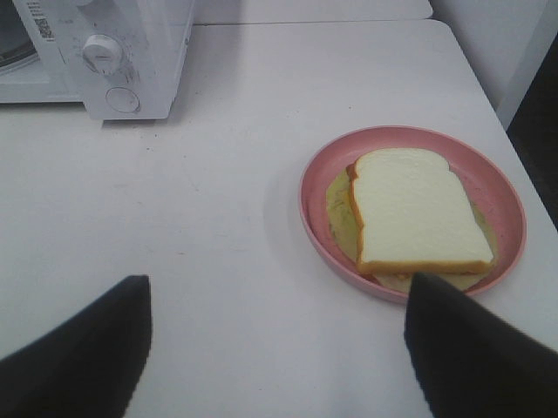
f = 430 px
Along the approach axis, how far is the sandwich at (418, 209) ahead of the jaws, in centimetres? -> About 25.3 centimetres along the axis.
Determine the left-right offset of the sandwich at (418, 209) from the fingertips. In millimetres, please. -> Roughly 130 millimetres right.
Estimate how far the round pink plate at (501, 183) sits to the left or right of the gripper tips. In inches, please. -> Looks like 9.0 inches right.
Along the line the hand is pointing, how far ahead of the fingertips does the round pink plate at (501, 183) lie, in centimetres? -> 30.5 centimetres ahead.
